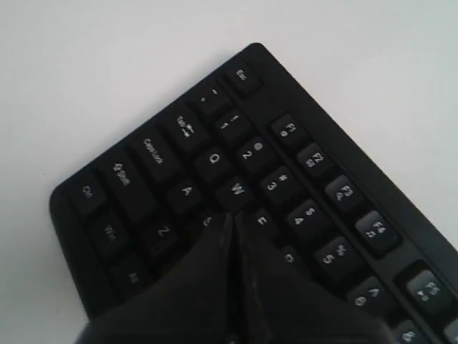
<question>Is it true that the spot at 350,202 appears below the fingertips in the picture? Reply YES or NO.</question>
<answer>NO.</answer>
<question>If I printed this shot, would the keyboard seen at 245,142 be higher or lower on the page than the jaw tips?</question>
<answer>Higher.</answer>
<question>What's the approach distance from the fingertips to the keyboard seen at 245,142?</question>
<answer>Roughly 58 millimeters.</answer>
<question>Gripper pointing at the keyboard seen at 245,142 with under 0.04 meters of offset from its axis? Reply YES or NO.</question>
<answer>YES</answer>
